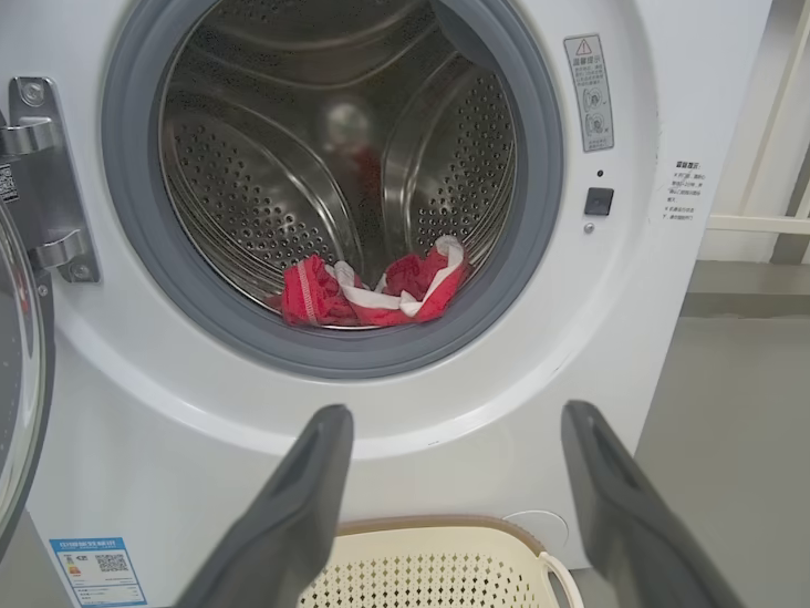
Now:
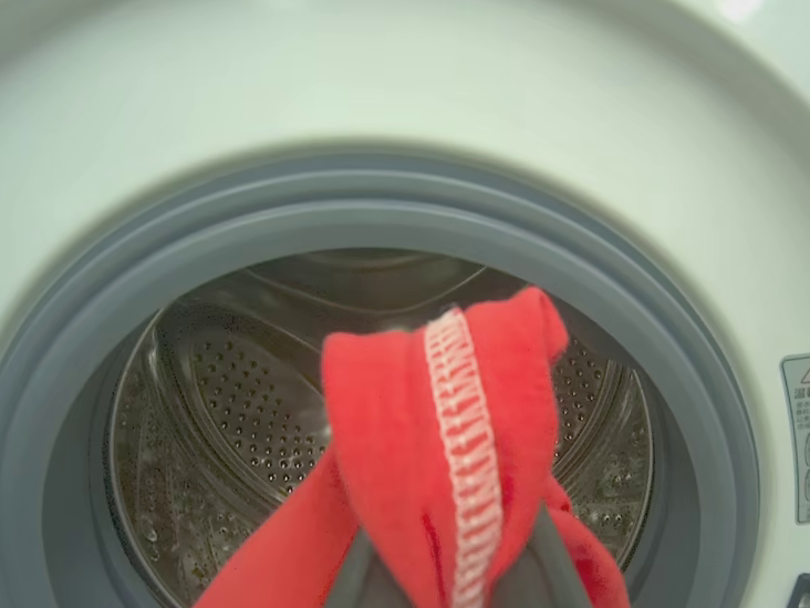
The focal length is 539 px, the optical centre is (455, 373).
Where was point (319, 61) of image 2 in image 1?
out of view
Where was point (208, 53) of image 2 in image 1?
out of view
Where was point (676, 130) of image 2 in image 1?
out of view
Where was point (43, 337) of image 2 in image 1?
[147, 28]
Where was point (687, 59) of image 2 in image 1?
out of view
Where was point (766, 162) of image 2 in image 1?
out of view
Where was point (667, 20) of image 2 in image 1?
out of view
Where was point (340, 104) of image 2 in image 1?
out of view
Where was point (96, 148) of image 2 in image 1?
out of view
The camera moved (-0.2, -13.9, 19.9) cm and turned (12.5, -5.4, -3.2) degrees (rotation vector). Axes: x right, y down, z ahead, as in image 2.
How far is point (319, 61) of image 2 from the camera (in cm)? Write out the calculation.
Match in image 1: out of view, so can't triangulate
Depth by eye ~ 16.5 cm
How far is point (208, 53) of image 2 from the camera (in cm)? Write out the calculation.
Match in image 1: out of view, so can't triangulate
Depth by eye ~ 16.3 cm
